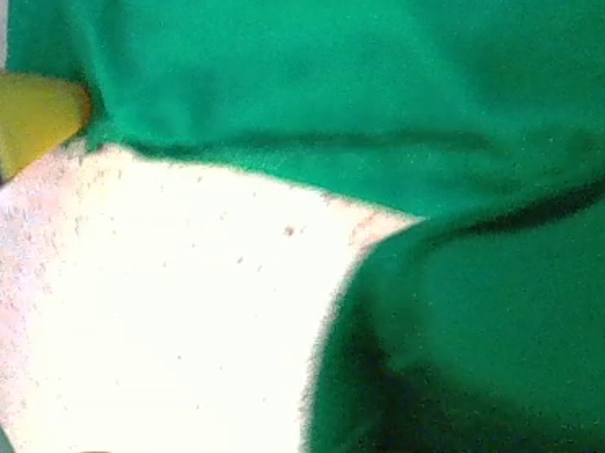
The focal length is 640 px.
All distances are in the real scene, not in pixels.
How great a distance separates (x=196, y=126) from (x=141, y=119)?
0.095 ft

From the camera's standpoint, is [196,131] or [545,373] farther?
[196,131]

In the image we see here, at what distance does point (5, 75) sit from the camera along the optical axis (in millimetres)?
210

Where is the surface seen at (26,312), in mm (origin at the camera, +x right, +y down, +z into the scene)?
(-152, 47, 336)

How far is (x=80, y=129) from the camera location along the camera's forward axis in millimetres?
235

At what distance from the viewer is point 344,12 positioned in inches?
4.89

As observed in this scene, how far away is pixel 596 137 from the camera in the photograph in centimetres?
9.0

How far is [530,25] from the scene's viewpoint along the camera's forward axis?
9.8 cm

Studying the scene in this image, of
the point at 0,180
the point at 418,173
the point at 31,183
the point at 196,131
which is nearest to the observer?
the point at 418,173

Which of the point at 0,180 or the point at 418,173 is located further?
the point at 0,180

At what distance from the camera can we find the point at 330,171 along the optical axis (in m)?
0.132

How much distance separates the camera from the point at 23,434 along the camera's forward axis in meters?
0.345

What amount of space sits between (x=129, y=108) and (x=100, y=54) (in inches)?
1.27

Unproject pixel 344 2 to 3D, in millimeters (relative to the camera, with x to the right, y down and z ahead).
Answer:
(8, -42, 124)

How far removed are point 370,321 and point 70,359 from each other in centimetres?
21.8

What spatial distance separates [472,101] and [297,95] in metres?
0.045

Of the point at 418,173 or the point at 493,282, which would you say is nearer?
the point at 493,282

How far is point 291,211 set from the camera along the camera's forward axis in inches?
6.25

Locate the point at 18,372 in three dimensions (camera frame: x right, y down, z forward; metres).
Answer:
(-0.165, 0.085, 0.353)

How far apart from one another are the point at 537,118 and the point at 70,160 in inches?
9.02

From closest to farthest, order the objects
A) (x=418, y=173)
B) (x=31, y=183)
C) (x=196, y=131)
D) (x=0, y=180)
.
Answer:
(x=418, y=173) → (x=196, y=131) → (x=0, y=180) → (x=31, y=183)

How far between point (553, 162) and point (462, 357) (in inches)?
1.22

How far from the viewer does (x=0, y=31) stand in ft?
1.222
